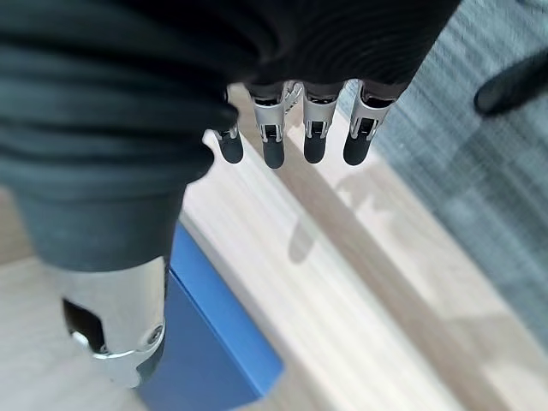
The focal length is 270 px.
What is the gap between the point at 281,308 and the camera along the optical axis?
0.983 ft

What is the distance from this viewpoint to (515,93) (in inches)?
19.83

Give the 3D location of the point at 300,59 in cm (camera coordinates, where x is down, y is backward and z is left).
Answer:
(-3.9, -6.6, -1.0)

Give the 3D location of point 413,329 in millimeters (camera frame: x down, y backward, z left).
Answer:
(100, -246, -139)

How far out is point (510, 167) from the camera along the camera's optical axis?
1.749 feet

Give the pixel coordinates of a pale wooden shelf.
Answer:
(342, 283)

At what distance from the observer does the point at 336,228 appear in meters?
0.257

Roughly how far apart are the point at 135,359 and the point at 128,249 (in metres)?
0.044

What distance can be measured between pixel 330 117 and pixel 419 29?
0.093 metres

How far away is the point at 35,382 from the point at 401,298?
396 mm

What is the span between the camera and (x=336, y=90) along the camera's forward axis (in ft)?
0.394

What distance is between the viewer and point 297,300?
0.941ft

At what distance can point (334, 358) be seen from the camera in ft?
0.945

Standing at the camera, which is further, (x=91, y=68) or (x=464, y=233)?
(x=464, y=233)

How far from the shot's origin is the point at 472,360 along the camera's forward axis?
240mm

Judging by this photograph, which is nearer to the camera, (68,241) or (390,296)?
(68,241)

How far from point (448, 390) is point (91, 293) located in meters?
0.310

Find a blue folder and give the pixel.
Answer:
(209,342)

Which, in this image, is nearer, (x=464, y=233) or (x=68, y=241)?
(x=68, y=241)
